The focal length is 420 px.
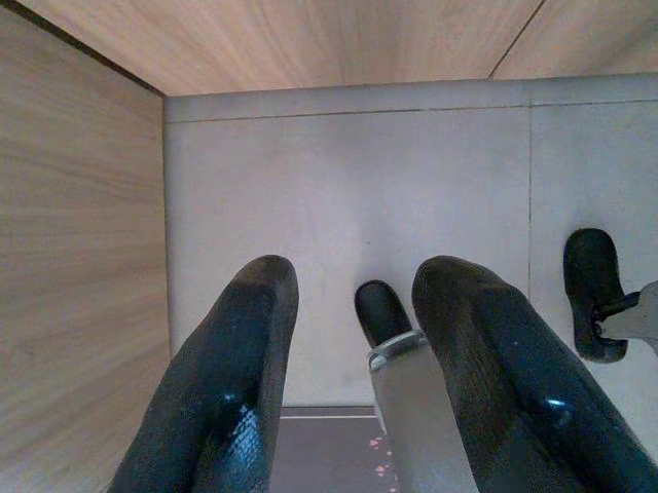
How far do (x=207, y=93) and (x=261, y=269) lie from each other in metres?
0.644

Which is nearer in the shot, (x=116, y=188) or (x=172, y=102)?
(x=116, y=188)

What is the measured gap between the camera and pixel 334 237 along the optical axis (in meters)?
0.671

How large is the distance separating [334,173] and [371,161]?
0.200ft

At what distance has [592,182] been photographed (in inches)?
24.48

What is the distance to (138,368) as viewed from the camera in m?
0.596

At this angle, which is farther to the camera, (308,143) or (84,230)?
(308,143)

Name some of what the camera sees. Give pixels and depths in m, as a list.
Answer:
- tiled floor [350, 194]: 0.664 m

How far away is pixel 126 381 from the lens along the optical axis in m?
0.570

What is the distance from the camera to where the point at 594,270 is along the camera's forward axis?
2.000ft

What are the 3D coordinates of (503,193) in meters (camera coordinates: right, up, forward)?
(0.264, 0.078, 0.639)

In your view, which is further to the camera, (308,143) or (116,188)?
(308,143)

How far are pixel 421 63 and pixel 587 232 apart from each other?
354 millimetres

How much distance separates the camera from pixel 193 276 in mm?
695

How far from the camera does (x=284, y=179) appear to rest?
2.207 feet

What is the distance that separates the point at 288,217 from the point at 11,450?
1.437 feet

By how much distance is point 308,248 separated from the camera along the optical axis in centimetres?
67.6

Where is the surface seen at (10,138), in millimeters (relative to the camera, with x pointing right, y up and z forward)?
(-303, 100, 391)
